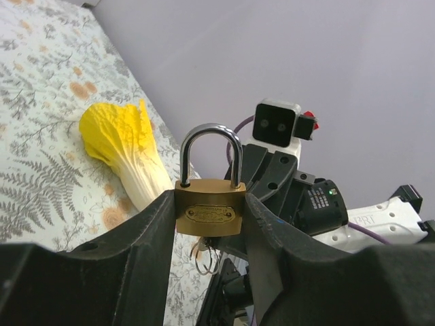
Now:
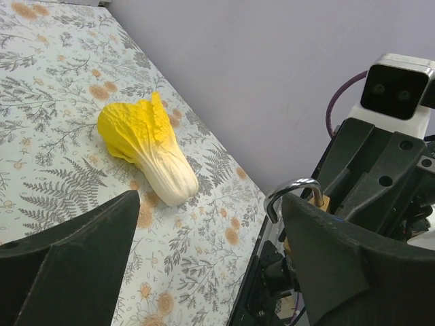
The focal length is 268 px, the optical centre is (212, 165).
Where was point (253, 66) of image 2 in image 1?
[229, 92]
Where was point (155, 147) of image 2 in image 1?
[138, 153]
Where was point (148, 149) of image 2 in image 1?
[131, 154]
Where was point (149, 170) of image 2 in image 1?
[128, 175]
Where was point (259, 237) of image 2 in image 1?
[220, 254]
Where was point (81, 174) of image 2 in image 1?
[56, 171]
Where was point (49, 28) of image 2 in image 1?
[33, 17]
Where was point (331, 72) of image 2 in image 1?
hidden
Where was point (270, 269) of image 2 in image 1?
[230, 286]
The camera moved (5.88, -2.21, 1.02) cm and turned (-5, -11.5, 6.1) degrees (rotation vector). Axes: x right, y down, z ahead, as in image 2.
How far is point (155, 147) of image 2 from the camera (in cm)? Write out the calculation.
In image 1: (138, 153)
Lens distortion: small
Without the rotation = (138, 153) rotated by (5, 11.5, -6.1) degrees = (191, 135)
Parallax in x = 191 - 155 = 36 px
Pixels from centre = 191 - 212 = -21 px
Depth = (focal length * move right - pixels from centre * move ahead) / parallax = (268 * 5.88 - (-21) * 1.02) / 36 = (1575.84 - (-21.42)) / 36 = 1597.26 / 36 = 44.4 cm
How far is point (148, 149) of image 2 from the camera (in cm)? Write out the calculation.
In image 1: (131, 154)
Lens distortion: small
Without the rotation = (131, 154) rotated by (5, 11.5, -6.1) degrees = (185, 137)
Parallax in x = 185 - 148 = 37 px
Pixels from centre = 185 - 212 = -27 px
Depth = (focal length * move right - pixels from centre * move ahead) / parallax = (268 * 5.88 - (-27) * 1.02) / 37 = (1575.84 - (-27.54)) / 37 = 1603.38 / 37 = 43.3 cm
